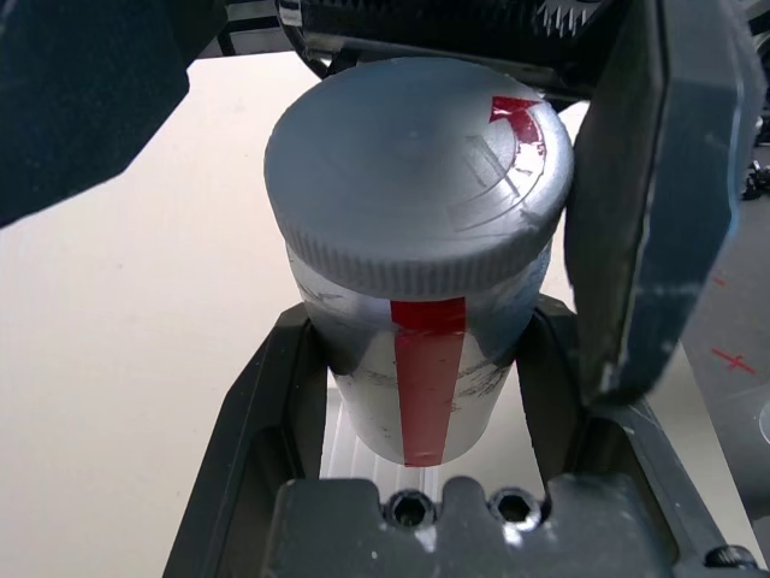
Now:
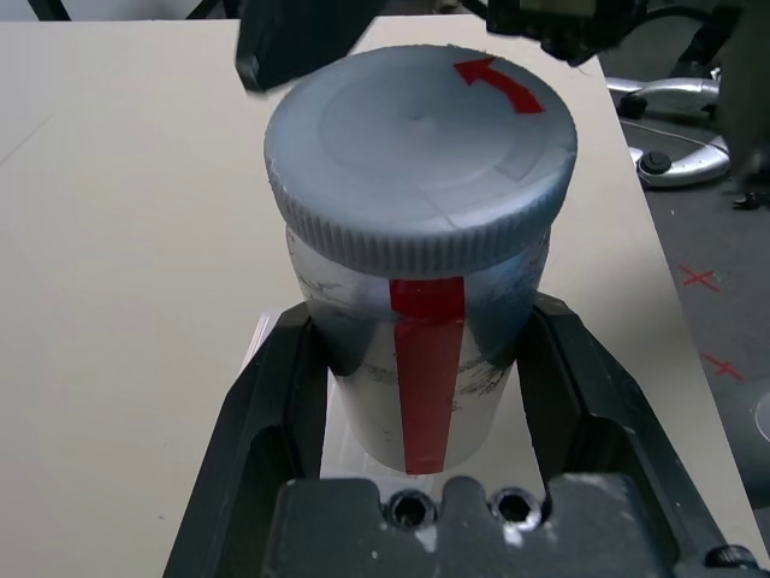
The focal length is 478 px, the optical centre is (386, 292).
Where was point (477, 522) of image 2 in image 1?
on the gripper
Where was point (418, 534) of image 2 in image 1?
on the gripper
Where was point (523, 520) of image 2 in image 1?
on the gripper
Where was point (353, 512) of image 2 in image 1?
on the gripper
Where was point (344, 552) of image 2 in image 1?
on the gripper
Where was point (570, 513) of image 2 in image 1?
on the gripper
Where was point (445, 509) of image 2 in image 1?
on the gripper
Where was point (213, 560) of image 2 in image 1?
on the gripper
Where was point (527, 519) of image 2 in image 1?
on the gripper
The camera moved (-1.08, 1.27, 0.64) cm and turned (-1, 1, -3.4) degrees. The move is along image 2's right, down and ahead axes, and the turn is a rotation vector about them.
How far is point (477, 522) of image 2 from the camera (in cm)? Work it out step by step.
Match in image 1: it moves with the camera, so can't triangulate
Depth by eye ≈ 6.0 cm
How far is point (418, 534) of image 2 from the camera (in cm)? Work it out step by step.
Match in image 1: it moves with the camera, so can't triangulate
Depth by eye ≈ 5.8 cm
